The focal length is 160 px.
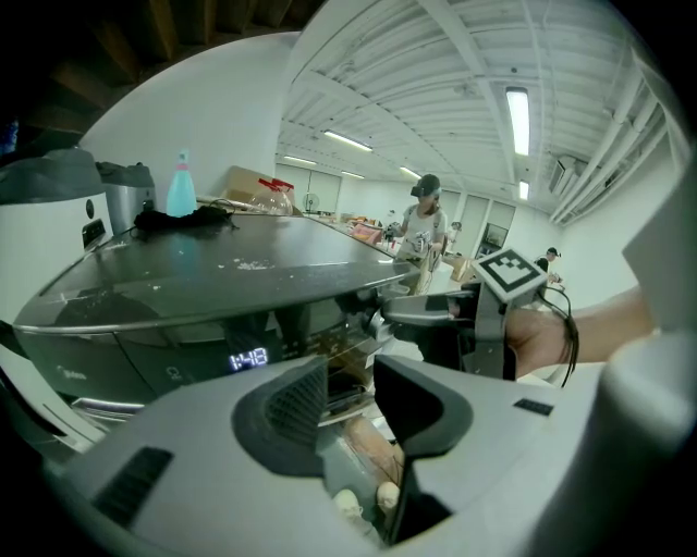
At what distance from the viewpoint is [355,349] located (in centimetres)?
22.2

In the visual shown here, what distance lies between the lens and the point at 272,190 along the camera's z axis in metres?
0.747

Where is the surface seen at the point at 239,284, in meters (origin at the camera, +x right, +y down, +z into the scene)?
(-0.100, 0.008, 0.134)

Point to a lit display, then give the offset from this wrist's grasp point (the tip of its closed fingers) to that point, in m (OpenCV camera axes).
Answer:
(249,358), offset (-0.094, 0.019, 0.013)

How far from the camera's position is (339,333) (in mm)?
183

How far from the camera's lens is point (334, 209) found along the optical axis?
5.401m

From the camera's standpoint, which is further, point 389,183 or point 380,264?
point 389,183

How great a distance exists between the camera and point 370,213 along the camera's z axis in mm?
5044

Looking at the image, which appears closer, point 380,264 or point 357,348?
point 357,348

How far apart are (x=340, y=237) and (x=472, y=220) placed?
5349mm

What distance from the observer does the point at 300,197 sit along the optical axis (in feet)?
17.925

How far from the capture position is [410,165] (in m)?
4.023

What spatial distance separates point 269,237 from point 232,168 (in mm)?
1266

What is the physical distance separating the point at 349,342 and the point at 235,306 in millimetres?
141

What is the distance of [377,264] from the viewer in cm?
25.9

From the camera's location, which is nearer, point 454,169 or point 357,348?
point 357,348

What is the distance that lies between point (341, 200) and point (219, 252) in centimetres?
568.7

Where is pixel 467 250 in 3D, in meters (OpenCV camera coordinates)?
(3.471, -0.736, 4.164)
